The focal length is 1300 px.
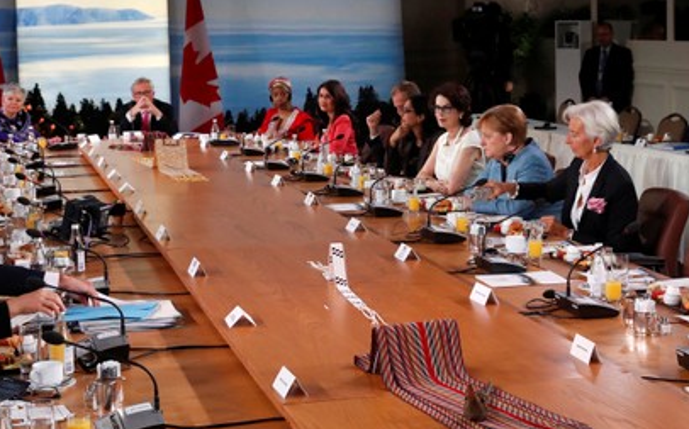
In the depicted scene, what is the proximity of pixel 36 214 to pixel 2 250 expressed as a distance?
44cm

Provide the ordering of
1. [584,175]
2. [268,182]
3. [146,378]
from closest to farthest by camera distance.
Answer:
[146,378]
[584,175]
[268,182]

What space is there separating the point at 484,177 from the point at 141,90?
4.45 meters

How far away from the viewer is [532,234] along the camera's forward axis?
4.72 m

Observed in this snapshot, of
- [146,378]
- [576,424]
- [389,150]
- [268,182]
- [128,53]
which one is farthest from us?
[128,53]

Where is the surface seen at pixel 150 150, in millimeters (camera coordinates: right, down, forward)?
(-1285, -426, 8579)

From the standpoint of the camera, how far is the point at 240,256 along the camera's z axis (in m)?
4.53

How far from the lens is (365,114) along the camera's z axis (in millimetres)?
12317

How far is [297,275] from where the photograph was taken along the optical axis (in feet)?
13.7

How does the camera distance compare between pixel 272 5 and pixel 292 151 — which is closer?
pixel 292 151

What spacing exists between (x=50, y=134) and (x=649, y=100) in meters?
5.43

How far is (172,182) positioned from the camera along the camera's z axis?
22.7 feet

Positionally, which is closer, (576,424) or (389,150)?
(576,424)

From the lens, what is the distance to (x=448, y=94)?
22.8ft

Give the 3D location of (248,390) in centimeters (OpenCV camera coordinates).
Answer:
(-24, 44, 324)

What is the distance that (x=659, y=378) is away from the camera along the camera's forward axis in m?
3.14

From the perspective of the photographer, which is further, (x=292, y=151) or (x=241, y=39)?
(x=241, y=39)

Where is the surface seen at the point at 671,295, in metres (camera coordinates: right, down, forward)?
(0.97, 0.24, 3.88)

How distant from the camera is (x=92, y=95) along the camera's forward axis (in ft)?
38.3

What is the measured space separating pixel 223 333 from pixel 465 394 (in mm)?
873

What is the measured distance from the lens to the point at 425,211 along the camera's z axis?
19.1 feet

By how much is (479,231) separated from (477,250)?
0.25 feet

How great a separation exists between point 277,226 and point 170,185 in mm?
1600
